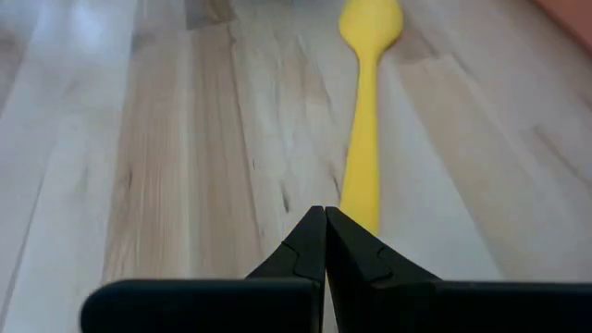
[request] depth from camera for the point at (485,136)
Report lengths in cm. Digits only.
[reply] 15.6
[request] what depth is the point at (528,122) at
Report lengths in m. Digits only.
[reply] 0.157
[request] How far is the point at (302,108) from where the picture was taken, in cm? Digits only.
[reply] 17.9
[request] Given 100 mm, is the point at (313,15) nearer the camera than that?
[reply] No.
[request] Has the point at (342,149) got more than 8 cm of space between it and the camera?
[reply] Yes.
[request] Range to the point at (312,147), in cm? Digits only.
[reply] 16.5
